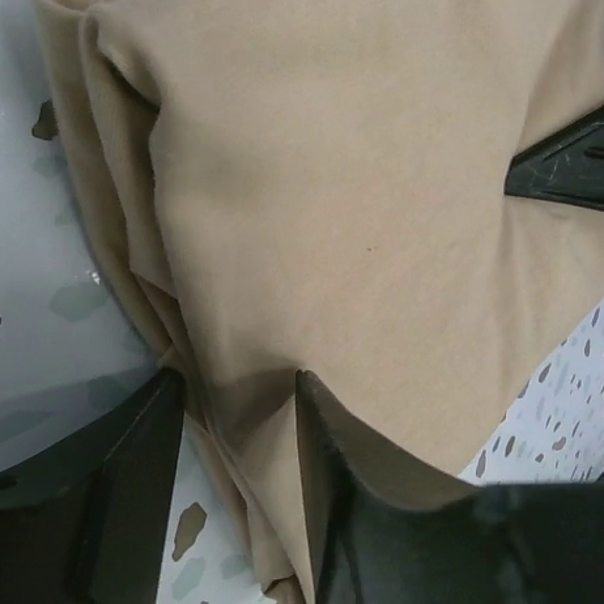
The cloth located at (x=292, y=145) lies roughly 3 inches from the fingertips.
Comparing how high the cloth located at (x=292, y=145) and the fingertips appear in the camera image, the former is higher.
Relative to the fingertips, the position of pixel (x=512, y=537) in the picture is lower.
